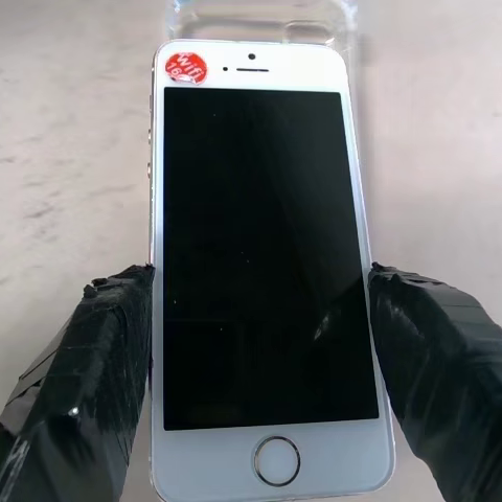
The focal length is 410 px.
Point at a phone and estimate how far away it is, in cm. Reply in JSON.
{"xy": [256, 263], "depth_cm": 10.2}
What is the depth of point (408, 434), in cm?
7.9
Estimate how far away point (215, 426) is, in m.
0.091
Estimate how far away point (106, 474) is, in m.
0.065
